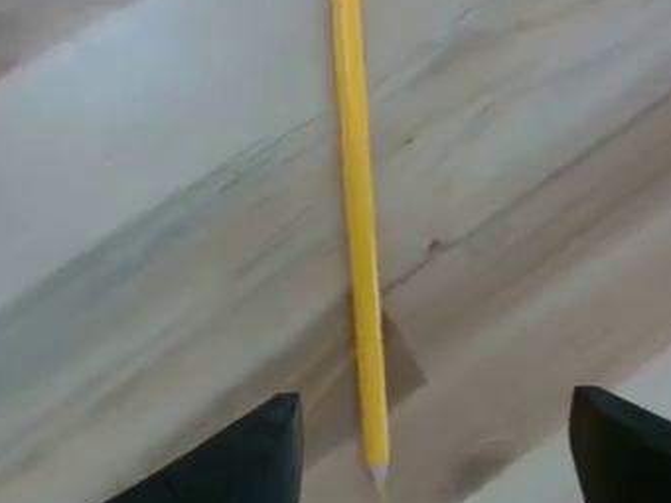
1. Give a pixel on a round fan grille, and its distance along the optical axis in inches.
This photo doesn't show any round fan grille.
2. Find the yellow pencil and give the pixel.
(354,204)
